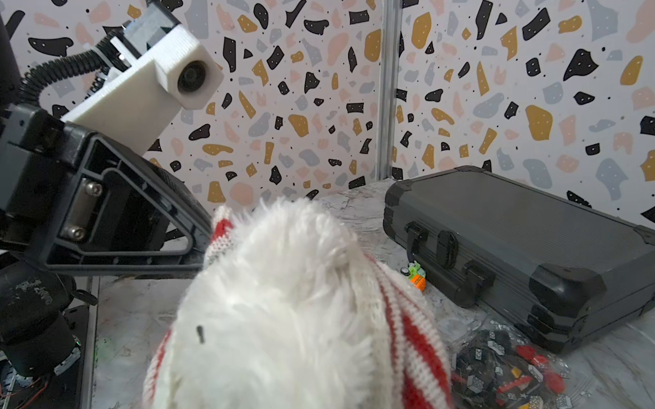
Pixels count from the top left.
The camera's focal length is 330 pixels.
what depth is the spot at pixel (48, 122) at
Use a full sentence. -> Seen from the camera, the spot at pixel (48, 122) lies at a depth of 147 mm.
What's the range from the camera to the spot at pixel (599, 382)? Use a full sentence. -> The scene depth at the spot at pixel (599, 382) is 366 mm.
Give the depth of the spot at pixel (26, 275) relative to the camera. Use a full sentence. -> Along the camera's viewing axis, the spot at pixel (26, 275) is 310 mm out.
